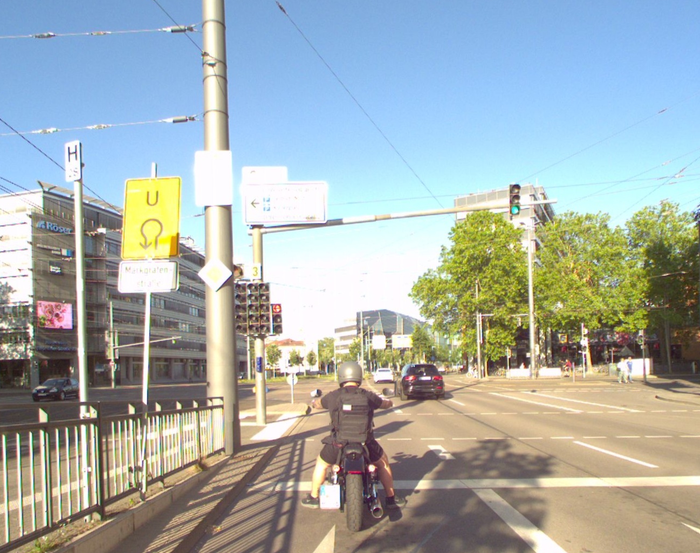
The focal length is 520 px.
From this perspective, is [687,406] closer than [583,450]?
No

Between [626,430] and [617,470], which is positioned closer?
[617,470]

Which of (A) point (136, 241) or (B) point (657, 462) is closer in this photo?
(A) point (136, 241)

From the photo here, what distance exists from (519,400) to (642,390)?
384 inches

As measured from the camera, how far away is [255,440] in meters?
10.4

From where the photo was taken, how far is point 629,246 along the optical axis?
2653 inches

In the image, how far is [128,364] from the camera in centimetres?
7628

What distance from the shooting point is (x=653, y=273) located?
48.6m

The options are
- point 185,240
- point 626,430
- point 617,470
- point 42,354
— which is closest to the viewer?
point 185,240

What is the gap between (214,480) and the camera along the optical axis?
243 inches

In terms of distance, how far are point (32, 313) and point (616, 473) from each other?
231 feet

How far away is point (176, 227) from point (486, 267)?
2518 inches

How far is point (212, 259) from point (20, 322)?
2673 inches

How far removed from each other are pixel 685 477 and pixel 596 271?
65773 mm

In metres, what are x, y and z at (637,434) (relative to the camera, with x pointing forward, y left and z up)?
(11.06, -6.23, -3.39)

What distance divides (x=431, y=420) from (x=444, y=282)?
4937 centimetres

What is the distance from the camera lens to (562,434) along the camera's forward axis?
36.9 ft

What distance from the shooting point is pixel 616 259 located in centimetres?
6491

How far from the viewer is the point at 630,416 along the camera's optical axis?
15.1 m

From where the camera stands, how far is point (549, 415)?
15.7 metres

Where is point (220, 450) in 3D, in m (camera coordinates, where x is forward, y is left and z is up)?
(8.06, 2.10, -2.76)

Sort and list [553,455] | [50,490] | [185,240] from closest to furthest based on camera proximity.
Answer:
[50,490]
[185,240]
[553,455]

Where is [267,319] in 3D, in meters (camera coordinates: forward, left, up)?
(14.00, 2.23, -1.17)
